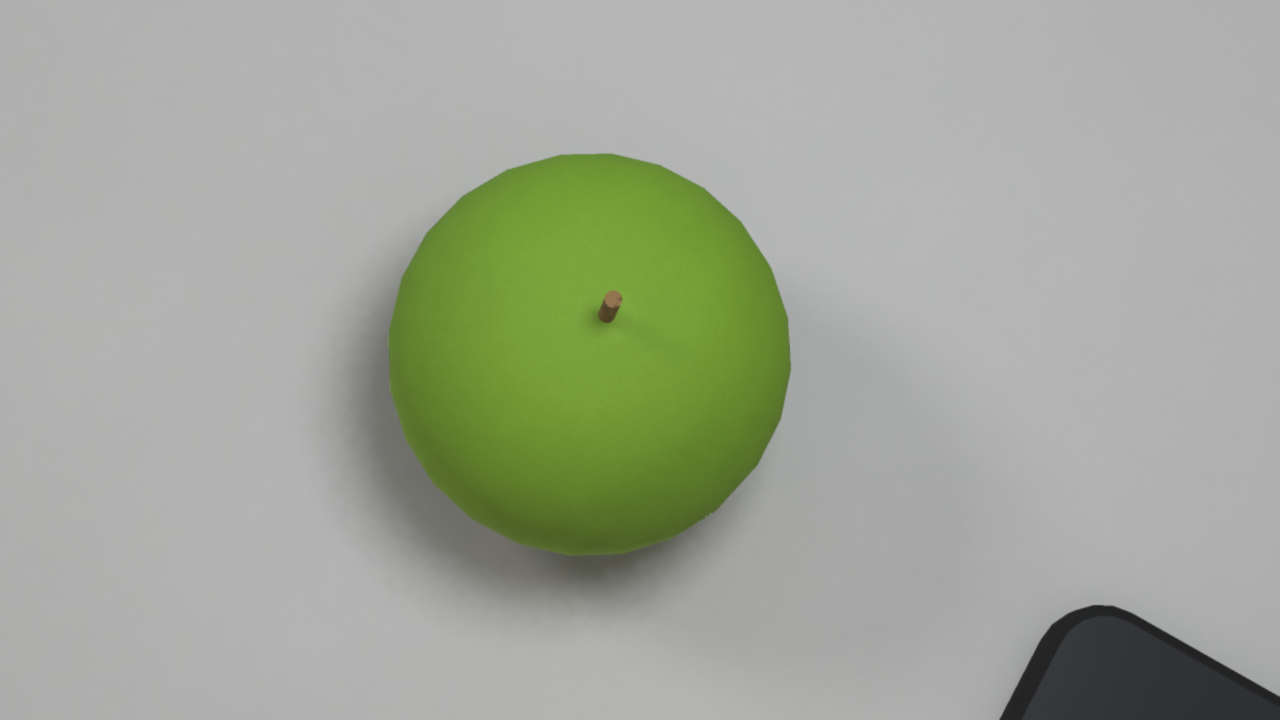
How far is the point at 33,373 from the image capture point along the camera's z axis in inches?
17.64

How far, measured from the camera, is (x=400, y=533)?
1.474 feet

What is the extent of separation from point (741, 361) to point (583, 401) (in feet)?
0.083

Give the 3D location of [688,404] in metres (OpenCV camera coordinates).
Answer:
(0.007, 0.006, 0.404)

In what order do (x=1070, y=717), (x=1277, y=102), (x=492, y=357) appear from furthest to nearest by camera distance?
(x=1277, y=102) > (x=1070, y=717) > (x=492, y=357)

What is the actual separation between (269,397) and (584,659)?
0.066m

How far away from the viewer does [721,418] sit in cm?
40.8

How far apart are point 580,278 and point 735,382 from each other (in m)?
0.028

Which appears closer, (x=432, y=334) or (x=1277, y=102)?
(x=432, y=334)

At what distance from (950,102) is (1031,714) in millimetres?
105

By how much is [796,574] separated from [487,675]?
0.053 metres

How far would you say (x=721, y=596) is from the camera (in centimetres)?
45.3

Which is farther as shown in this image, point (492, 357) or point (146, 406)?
point (146, 406)

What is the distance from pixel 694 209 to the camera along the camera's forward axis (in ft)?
1.360

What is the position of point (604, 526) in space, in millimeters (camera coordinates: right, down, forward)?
(-5, 25, 412)

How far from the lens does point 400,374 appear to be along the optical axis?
416 millimetres

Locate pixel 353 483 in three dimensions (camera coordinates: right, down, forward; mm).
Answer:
(-46, 20, 450)

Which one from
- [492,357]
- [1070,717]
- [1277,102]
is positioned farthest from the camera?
[1277,102]

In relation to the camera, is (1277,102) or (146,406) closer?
(146,406)

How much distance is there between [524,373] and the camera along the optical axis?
0.401m

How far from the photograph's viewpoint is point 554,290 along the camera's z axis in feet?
1.319

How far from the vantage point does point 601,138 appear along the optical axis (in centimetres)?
46.6

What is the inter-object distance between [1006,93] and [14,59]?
166 mm
